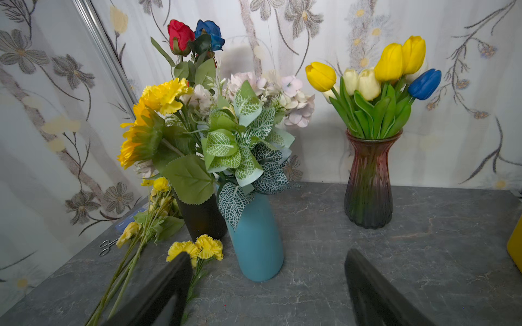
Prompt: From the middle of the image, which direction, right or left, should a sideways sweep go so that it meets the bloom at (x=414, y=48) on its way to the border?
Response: right

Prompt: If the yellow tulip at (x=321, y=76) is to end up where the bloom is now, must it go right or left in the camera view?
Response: right

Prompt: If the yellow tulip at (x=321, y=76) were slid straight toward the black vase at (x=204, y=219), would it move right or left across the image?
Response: left

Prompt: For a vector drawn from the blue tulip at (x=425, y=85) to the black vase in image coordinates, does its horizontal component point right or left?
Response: left

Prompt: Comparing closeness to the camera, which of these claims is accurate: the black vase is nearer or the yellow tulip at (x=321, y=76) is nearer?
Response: the yellow tulip is nearer

